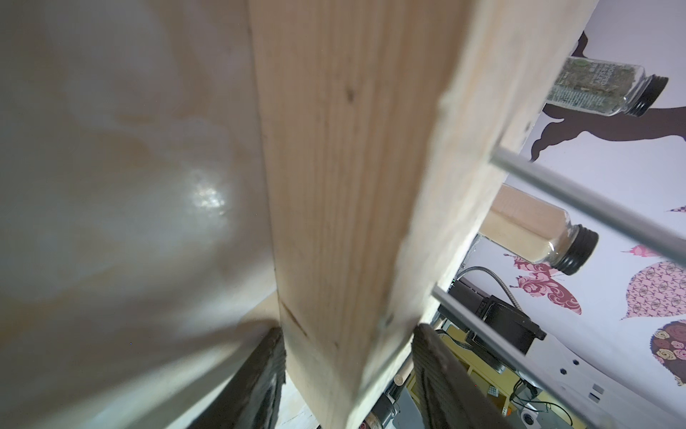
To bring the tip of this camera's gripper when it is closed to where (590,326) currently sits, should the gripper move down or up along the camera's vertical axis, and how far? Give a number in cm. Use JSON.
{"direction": "down", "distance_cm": 22.4}

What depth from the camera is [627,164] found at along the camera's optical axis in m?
0.446

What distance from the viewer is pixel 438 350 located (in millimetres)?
77

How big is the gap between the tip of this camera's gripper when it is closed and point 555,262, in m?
0.219

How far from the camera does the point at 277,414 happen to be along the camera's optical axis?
0.086 m

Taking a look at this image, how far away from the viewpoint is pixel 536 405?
0.705 metres

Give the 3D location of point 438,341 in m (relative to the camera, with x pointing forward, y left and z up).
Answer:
(0.082, -0.032, -0.044)

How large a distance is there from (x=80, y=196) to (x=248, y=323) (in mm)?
60

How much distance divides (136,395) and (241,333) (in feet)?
0.091

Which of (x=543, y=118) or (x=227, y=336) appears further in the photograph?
(x=543, y=118)

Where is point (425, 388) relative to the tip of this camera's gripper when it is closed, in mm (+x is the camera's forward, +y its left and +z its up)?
(-12, -28, -9)

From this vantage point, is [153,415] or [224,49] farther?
[153,415]

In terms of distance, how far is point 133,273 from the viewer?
0.048m

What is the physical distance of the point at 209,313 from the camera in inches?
2.63

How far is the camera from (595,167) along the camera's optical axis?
1.567 feet

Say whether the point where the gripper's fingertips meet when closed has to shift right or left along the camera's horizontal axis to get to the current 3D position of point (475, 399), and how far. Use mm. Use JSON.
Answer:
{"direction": "right", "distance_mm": 32}

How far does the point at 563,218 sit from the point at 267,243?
0.850ft

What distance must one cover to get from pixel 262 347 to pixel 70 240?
0.058m

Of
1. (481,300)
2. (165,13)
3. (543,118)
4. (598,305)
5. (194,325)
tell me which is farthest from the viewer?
(598,305)

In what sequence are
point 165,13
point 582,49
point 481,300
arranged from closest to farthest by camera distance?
1. point 165,13
2. point 481,300
3. point 582,49

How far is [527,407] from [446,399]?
0.970 meters

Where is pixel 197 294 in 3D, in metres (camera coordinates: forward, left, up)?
(0.061, 0.038, -0.021)

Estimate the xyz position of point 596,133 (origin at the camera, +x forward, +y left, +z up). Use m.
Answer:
(0.461, -0.484, 0.130)

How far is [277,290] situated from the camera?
0.283 ft

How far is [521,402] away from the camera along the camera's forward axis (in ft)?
2.363

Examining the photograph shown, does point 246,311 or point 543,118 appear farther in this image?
point 543,118

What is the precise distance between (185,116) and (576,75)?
449 mm
